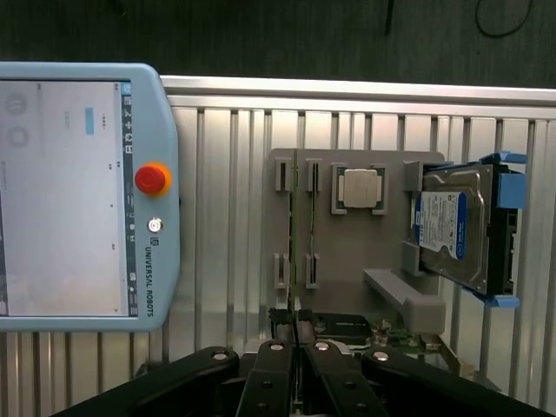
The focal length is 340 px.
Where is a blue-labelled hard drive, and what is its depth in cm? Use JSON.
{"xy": [451, 228], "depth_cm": 31.1}
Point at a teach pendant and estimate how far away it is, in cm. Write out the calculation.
Location: (78, 190)
Edge pixels: (90, 63), (90, 330)
Size in the image = 330 − 63 = 267 px
Real size ≈ 29.2 cm
Distance from the camera = focal length × real size / size in the image = 340 × 29.2 / 267 = 37.2 cm
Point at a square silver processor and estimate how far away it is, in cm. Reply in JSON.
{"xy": [361, 188], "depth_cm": 39.0}
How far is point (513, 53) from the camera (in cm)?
126.6
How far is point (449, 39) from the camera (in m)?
1.26
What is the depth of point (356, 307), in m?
0.41
